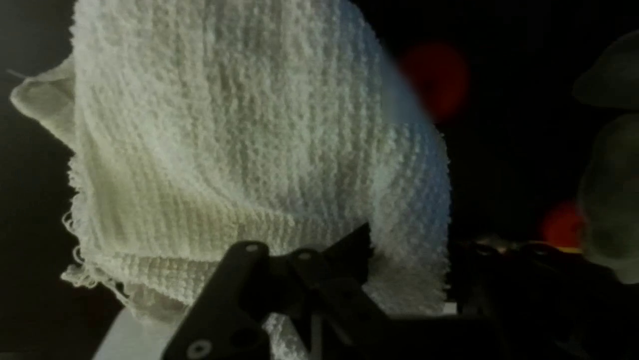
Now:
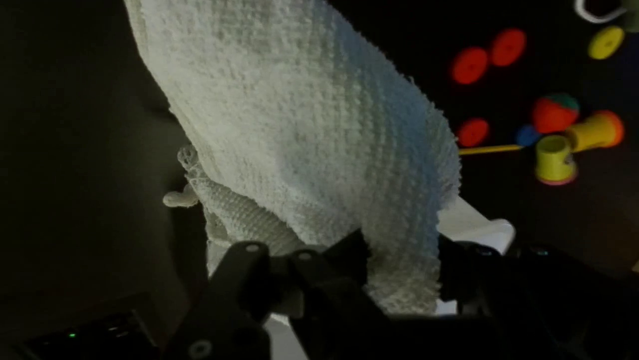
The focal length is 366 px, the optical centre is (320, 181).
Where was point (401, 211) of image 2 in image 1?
moved
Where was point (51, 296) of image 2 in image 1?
out of view
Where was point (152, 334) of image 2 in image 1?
out of view
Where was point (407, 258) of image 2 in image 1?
moved
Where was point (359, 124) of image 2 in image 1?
moved
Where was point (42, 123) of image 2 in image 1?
out of view
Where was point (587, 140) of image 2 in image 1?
out of view
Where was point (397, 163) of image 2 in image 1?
moved
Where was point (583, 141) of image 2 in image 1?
out of view
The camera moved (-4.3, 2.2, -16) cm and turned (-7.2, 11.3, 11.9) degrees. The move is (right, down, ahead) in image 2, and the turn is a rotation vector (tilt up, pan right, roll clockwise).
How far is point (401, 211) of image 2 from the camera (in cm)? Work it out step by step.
Same point in image 1: it moved, so can't triangulate
Depth by eye ≈ 12.7 cm
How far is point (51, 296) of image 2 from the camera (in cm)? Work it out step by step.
Same point in image 1: out of view, so can't triangulate
Depth by eye ≈ 37.1 cm
